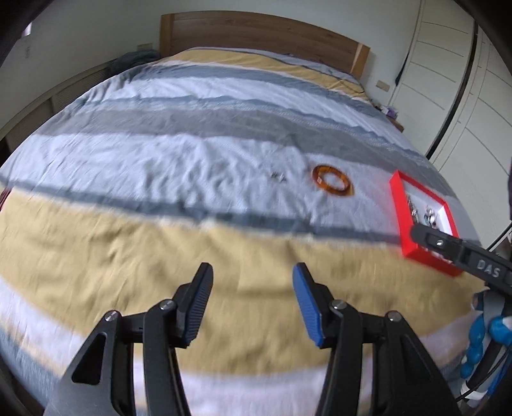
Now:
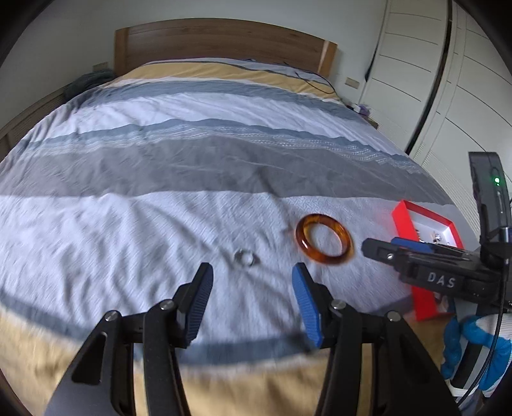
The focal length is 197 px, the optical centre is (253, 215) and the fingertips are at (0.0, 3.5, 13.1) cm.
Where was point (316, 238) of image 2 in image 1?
[327, 178]
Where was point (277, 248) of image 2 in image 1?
[299, 176]
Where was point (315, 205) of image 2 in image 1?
[328, 161]
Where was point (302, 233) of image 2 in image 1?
[317, 173]
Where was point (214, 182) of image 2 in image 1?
[260, 136]
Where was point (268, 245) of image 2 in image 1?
[293, 174]
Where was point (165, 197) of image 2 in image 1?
[227, 140]
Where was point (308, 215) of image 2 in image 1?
[322, 165]
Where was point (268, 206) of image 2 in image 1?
[295, 155]
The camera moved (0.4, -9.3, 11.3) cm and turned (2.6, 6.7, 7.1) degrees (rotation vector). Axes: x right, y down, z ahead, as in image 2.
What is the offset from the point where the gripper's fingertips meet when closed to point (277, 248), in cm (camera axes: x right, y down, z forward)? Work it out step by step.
Match in image 1: (299, 176)
Lens distortion: small
Without the rotation = (299, 176) rotated by (-2.6, -6.7, -7.1) degrees = (271, 182)
Shift in y = 182 - 248 = -66 px
Pixels from centre = 182 - 215 = -33 px
Depth = (focal length * move down - pixels from centre * move ahead) / shift = (197 * (-9.3) - (-33) * 11.3) / (-66) = (-1832.1 - (-372.9)) / (-66) = -1459.2 / (-66) = 22.1 cm
Right of the camera = (x - centre x) * depth / focal length = (277 - 253) * 22.1 / 197 = 2.7 cm
Down from the camera = (y - centre y) * depth / focal length = (248 - 215) * 22.1 / 197 = 3.7 cm
From the fingertips = (right, down, depth) - fingertips = (2.7, 3.7, 22.1) - (0.0, 3.5, 13.1) = (2.7, 0.2, 9.0) cm
If I closed now, would that point be between the fingertips? no
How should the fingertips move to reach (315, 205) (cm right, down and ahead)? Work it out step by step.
Match in image 1: (328, 161)
Lens distortion: too large to triangulate
Depth by eye ~ 27.3 cm
Right of the camera ~ 8.9 cm
Down from the camera ~ -1.4 cm
From the fingertips = (right, down, depth) - fingertips = (8.9, -1.4, 27.3) - (0.0, 3.5, 13.1) = (8.9, -4.9, 14.2) cm
If I closed now, would that point be between the fingertips? no
